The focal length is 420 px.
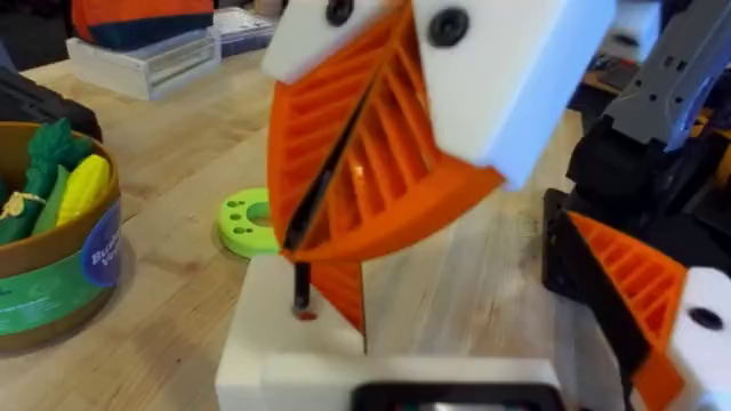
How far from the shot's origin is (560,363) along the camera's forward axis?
1.142ft

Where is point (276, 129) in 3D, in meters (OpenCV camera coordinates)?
(-0.031, -0.029, 0.149)

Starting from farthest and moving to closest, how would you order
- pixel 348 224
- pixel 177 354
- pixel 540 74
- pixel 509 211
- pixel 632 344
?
pixel 509 211 → pixel 177 354 → pixel 632 344 → pixel 348 224 → pixel 540 74

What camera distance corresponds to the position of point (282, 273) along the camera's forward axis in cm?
13.7

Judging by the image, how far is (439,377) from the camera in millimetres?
82

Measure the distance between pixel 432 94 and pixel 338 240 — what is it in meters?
0.051

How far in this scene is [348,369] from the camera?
86 millimetres

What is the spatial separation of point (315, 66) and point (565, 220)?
0.132 meters

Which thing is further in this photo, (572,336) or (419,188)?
(572,336)

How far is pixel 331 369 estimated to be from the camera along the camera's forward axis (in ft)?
0.287

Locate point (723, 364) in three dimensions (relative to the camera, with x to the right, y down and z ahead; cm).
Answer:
(13.2, 5.7, 15.2)

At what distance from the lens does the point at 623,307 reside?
17.5cm

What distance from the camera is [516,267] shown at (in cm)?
43.4

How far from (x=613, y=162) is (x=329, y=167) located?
37.7 cm

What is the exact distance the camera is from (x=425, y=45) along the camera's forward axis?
0.367 ft

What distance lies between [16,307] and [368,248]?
0.760ft

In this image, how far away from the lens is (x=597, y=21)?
0.103 metres

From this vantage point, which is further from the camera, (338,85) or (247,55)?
(247,55)

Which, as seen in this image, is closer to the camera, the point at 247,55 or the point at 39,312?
the point at 39,312

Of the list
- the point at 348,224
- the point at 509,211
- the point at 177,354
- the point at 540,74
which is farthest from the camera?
the point at 509,211

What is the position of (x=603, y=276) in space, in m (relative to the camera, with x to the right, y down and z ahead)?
(0.096, 0.027, 0.165)

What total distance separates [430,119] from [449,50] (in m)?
0.018

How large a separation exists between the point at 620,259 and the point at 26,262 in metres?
0.288
